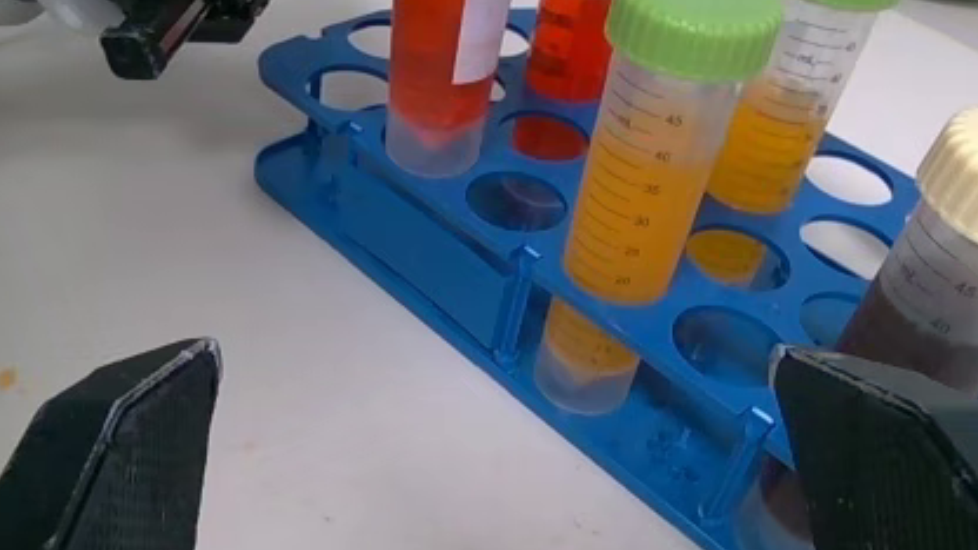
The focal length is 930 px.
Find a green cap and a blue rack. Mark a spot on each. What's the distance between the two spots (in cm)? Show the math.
Green cap: pixel (697, 19), depth ≈ 18.1 cm
Blue rack: pixel (466, 247), depth ≈ 25.8 cm
Offset in the image plane ≈ 5.6 cm
Depth offset = 25.8 - 18.1 = 7.7 cm
Straight-line distance = √(offset in the image plane² + depth offset²) = √(5.6² + 7.7²) = 9.5 cm
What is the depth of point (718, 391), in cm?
21.3
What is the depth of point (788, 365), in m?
0.10
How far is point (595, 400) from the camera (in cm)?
25.2
